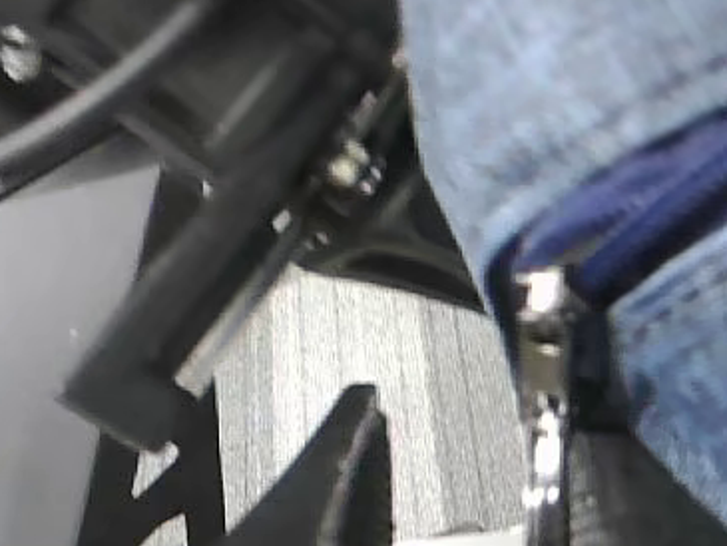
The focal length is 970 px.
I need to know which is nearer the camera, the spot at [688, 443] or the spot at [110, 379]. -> spot at [688, 443]
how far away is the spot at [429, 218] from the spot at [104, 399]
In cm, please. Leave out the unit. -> 5.8
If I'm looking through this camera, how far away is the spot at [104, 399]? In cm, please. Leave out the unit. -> 15.8
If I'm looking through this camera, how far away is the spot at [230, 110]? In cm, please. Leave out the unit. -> 15.5
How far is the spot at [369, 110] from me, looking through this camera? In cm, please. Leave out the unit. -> 16.3
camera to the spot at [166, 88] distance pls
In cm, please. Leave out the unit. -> 15.3
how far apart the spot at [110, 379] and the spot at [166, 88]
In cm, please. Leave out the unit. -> 4.6
